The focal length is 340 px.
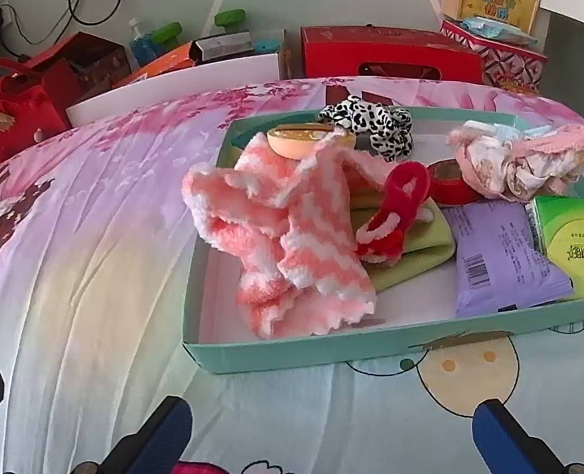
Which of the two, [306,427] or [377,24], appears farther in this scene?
[377,24]

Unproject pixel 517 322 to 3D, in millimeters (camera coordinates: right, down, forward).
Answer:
(110, 38, 134)

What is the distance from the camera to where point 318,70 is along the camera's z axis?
0.539 m

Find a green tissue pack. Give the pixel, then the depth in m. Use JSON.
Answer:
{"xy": [573, 243], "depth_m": 0.142}

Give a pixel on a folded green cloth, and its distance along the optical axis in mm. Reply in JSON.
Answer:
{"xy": [411, 257], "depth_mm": 181}

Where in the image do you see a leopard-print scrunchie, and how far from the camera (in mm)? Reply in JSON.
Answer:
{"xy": [373, 119], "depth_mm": 253}

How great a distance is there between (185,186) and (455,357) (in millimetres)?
146

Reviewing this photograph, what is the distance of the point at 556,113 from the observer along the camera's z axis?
1.235ft

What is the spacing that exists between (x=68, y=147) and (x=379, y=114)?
0.452 metres

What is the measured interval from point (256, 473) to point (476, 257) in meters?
0.147

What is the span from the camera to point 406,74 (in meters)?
0.538

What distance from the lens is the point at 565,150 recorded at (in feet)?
0.420

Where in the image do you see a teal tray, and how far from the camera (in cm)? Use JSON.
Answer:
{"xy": [301, 353], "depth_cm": 14.4}

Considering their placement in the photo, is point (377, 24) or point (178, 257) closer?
point (178, 257)

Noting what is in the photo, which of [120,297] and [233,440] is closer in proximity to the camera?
[233,440]

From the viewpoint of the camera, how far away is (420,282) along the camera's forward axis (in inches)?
7.03

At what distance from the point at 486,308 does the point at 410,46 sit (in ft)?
1.804

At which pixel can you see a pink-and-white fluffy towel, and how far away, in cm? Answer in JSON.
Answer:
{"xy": [290, 226], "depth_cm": 14.3}

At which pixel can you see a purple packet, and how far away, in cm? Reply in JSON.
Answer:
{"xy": [505, 257], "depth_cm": 14.3}

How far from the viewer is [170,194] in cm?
27.6

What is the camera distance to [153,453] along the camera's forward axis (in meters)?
0.072

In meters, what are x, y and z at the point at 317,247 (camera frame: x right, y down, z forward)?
(0.011, 0.005, 0.145)

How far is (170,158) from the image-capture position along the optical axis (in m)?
0.329
